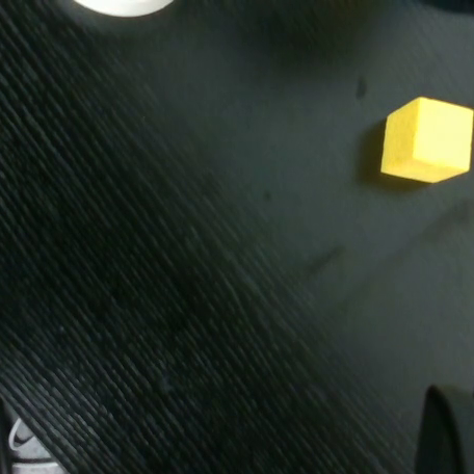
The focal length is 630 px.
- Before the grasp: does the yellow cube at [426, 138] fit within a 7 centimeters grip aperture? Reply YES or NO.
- YES
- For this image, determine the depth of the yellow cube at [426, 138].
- about 340 millimeters
